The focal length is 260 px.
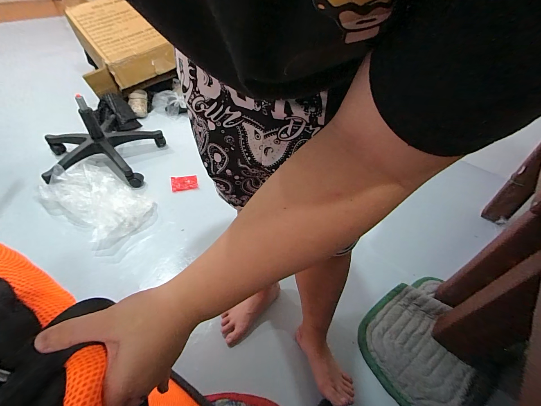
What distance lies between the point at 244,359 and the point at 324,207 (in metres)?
0.660

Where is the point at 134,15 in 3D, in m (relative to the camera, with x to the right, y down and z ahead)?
(-0.780, -1.073, 1.487)

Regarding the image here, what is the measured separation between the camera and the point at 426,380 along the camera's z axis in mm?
667

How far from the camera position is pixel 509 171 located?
0.998 m

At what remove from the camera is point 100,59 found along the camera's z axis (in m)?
1.336

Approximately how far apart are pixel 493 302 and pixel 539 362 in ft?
0.432

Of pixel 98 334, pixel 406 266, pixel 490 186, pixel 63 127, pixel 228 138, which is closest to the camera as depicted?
pixel 98 334

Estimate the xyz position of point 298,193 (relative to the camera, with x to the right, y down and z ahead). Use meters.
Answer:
(0.020, -0.007, 0.187)

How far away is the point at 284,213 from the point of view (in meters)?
0.188

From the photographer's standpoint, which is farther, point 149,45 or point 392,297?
point 149,45

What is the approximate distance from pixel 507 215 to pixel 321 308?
3.192 ft

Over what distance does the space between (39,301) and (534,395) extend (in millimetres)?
904

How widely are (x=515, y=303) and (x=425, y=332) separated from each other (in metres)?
0.251

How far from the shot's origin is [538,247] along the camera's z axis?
0.516m

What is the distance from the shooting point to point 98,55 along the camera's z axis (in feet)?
4.459

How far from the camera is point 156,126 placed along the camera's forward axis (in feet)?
4.782

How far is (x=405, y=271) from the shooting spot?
2.921 feet

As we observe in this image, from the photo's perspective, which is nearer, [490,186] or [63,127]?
[490,186]

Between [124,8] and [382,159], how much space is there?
192.4 cm

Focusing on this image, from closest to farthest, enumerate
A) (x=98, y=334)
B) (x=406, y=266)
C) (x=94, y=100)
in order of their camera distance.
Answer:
(x=98, y=334) → (x=406, y=266) → (x=94, y=100)

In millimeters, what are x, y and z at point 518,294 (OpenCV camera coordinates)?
(539, 198, 566)

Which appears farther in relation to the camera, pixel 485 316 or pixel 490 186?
pixel 490 186

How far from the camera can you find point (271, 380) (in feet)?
2.142
